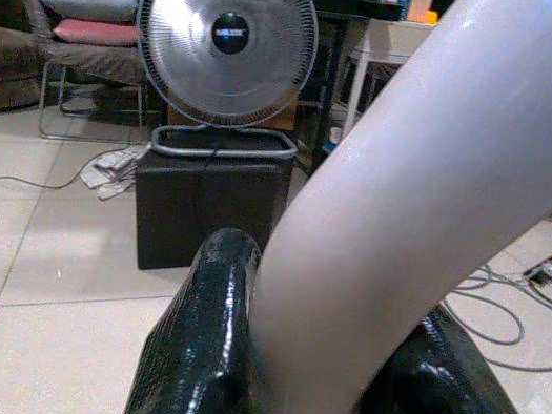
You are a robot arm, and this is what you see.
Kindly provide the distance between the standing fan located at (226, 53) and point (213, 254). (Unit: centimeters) Around 98.8 centimeters
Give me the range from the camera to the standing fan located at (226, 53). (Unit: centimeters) Around 98.6 centimeters
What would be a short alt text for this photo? Metal fan on a black box, seen past gripper
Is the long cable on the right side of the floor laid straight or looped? It is lying in loose loops on the floor.
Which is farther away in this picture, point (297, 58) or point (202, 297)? Point (297, 58)
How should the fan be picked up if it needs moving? Make sure it's switched off and unplugged, then lift it by its tubular metal frame rather than by the wire guard.
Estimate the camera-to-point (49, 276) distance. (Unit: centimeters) Around 99.4 centimeters
